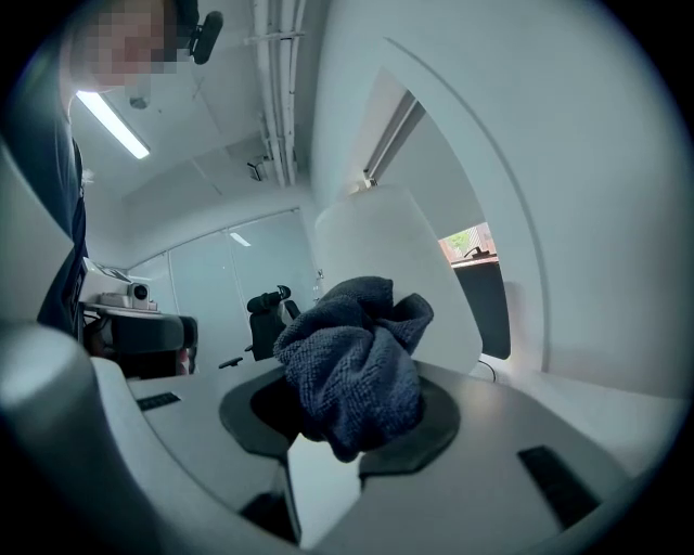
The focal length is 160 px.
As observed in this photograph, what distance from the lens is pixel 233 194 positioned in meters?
2.291

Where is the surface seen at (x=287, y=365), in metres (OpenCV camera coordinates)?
(-0.027, 0.042, 0.067)

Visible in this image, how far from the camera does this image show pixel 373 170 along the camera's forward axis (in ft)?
3.313

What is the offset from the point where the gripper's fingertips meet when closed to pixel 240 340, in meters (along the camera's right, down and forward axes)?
(-1.661, 0.991, 2.099)

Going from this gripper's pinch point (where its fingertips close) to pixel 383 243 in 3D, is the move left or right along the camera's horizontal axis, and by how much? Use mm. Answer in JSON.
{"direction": "right", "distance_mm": 36}

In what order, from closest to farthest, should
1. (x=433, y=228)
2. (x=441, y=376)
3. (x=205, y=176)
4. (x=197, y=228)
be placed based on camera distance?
(x=441, y=376) → (x=433, y=228) → (x=205, y=176) → (x=197, y=228)

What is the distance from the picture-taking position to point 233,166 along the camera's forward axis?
7.382 feet

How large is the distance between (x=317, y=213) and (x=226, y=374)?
2792 mm

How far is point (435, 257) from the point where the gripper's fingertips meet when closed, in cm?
11.1

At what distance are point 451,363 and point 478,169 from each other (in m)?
0.443

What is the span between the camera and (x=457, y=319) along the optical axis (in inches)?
4.91

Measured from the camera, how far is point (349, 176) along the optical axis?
1.118m

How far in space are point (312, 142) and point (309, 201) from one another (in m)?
1.024

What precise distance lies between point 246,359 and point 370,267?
2958mm

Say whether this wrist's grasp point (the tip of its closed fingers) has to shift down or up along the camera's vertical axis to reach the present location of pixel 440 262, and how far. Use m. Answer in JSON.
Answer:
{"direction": "up", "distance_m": 0.063}

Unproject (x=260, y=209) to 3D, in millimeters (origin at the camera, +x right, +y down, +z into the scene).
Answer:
(-1396, -1056, 2391)

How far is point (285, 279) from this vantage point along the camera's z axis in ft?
7.999

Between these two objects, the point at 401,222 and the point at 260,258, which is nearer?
the point at 401,222

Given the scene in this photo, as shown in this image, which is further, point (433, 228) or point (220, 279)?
point (220, 279)

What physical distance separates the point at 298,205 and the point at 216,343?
2.633 m

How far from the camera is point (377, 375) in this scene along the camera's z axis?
2.35 inches

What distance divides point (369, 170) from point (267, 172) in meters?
2.150

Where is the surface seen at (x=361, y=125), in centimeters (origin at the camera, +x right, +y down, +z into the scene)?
(7.6, -75.9, 65.9)

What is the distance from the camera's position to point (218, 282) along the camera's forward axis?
7.181ft

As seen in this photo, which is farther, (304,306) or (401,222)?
(304,306)

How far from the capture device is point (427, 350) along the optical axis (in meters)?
0.121

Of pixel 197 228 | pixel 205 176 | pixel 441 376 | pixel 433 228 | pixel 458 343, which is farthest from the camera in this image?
pixel 197 228
